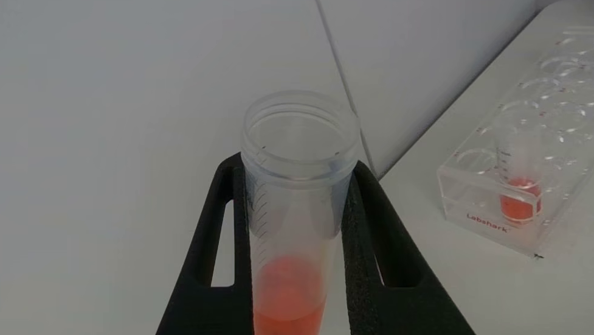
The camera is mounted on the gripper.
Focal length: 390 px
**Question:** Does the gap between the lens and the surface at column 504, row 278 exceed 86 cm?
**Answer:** no

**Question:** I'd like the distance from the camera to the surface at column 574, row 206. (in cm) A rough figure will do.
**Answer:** approx. 37 cm

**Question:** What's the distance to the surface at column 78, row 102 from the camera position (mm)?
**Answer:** approx. 256 mm

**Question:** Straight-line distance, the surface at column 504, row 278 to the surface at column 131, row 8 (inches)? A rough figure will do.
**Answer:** approx. 14 in

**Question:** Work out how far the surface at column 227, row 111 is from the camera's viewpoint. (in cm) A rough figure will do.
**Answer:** approx. 33 cm

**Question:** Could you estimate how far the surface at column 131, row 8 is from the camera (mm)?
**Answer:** approx. 264 mm

